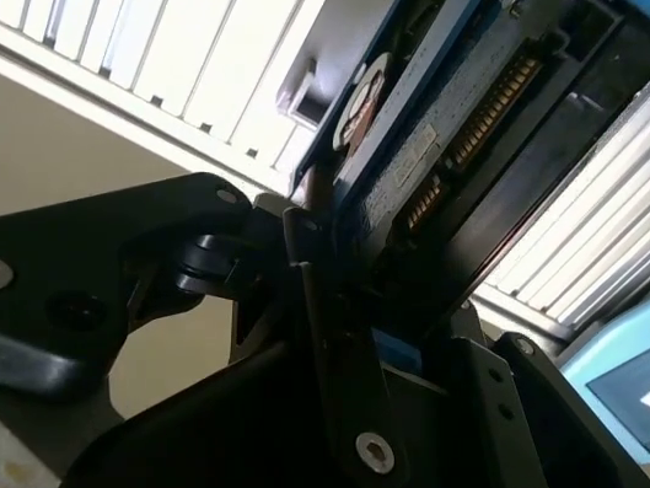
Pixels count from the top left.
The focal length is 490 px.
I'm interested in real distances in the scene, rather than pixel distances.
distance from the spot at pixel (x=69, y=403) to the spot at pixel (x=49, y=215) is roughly 33 mm
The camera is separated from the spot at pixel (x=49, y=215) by 82 mm.
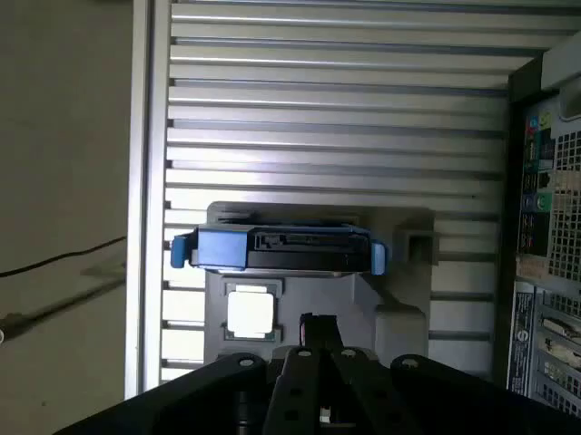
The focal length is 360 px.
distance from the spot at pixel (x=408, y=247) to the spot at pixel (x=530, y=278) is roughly 109 mm
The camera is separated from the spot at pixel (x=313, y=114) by 343 mm.
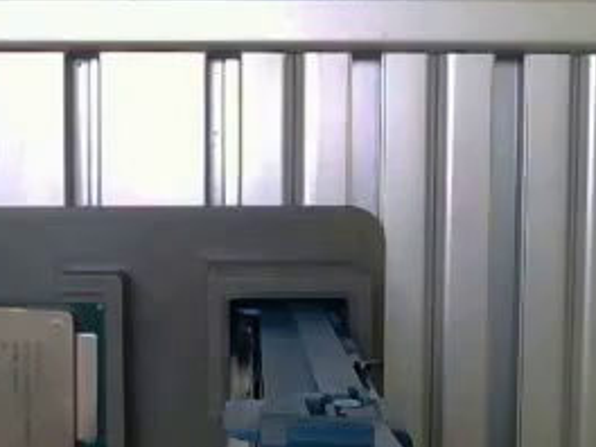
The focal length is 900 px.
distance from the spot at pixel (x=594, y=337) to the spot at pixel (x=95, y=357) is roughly 140 mm
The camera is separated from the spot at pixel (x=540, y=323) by 259 mm.
